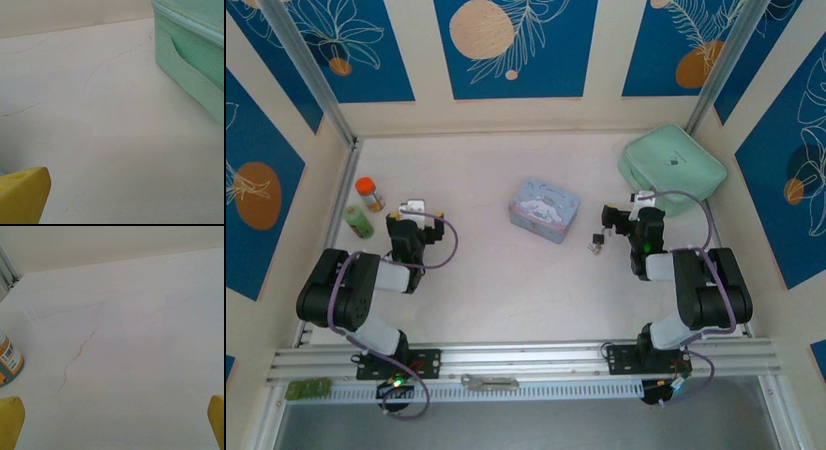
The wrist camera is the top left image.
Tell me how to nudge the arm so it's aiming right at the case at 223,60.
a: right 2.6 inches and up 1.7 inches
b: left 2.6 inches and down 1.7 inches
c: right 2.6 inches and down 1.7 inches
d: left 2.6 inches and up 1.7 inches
a: right 2.6 inches and up 1.7 inches
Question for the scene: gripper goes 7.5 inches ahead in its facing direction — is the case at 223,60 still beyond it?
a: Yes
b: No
b: No
